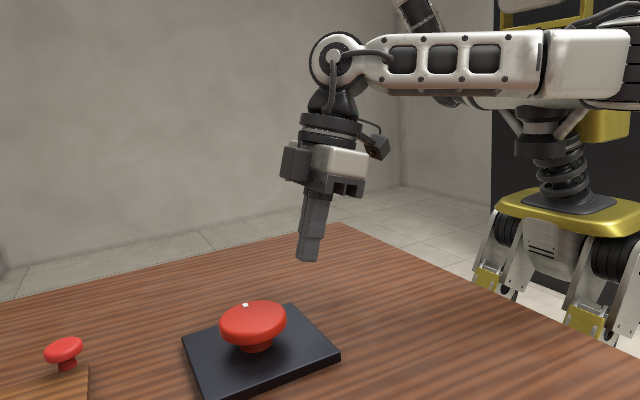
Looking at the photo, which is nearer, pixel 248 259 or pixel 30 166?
pixel 248 259

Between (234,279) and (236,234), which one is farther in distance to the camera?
(236,234)

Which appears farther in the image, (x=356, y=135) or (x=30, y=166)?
(x=30, y=166)

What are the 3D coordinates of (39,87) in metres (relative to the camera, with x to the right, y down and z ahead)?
(-2.133, -0.856, 3.184)

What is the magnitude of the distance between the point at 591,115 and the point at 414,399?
68.3cm

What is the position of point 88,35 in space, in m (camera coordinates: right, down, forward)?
(-1.806, -1.283, 3.266)

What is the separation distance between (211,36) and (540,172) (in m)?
3.411

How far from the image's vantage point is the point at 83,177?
342.7 cm

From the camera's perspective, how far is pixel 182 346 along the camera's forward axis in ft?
1.596

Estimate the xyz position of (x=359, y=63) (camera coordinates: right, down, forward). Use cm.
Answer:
(4.0, -13.8, 42.4)

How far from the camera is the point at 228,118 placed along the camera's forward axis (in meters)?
3.876

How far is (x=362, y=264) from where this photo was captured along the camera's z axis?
671 mm

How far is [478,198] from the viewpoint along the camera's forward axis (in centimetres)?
395.0

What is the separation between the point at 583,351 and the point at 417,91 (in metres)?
0.314

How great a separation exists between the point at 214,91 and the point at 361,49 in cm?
360.2

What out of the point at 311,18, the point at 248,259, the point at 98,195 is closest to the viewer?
the point at 248,259

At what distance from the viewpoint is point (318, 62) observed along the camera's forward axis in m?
0.433

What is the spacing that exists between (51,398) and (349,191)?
351 millimetres

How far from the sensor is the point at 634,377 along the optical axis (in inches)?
14.81

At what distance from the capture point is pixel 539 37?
1.256ft

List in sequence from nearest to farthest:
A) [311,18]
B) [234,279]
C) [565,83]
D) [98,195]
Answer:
[565,83] < [234,279] < [98,195] < [311,18]

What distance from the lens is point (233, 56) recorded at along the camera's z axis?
3795 millimetres

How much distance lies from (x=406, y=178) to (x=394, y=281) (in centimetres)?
437.7
